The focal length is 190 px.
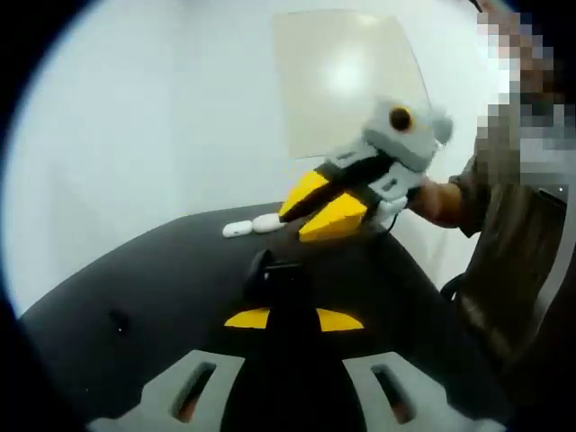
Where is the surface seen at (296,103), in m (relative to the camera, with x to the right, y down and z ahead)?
(0.005, -0.425, 0.588)

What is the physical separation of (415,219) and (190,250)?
0.746m

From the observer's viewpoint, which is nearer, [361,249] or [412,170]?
[412,170]

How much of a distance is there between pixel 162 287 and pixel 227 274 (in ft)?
0.286

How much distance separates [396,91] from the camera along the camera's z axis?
531 millimetres

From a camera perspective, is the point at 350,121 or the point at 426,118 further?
the point at 350,121

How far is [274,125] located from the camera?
2.031 ft

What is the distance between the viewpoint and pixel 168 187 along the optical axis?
25.82 inches

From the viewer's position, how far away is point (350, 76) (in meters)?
0.534

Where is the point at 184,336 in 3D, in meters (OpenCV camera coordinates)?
(-0.085, 0.088, 0.109)

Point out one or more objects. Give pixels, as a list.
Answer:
- table (135, 289)

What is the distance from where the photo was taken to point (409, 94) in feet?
1.729

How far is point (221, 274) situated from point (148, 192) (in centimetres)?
60.1

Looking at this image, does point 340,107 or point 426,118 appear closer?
point 426,118

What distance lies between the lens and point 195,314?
0.136m

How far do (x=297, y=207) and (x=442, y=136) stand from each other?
155 mm

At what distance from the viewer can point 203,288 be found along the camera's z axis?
177 mm

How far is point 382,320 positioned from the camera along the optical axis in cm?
11.0
